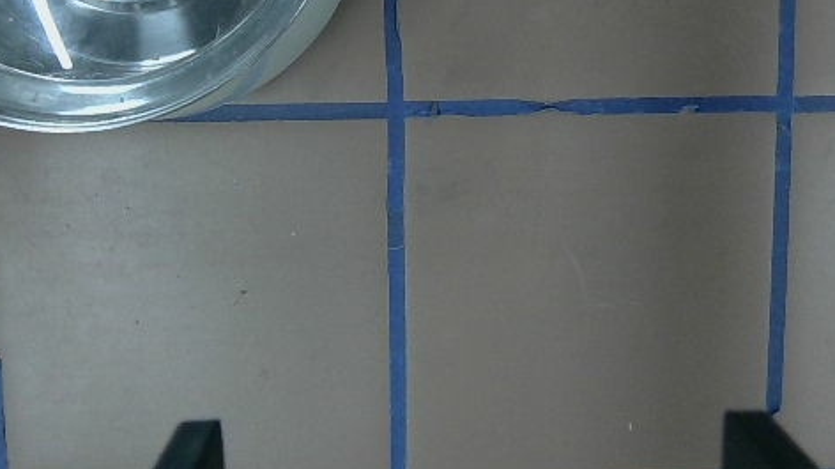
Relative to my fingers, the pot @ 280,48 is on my left.
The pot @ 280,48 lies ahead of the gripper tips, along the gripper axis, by 0.23 m.
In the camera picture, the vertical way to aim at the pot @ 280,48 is up.
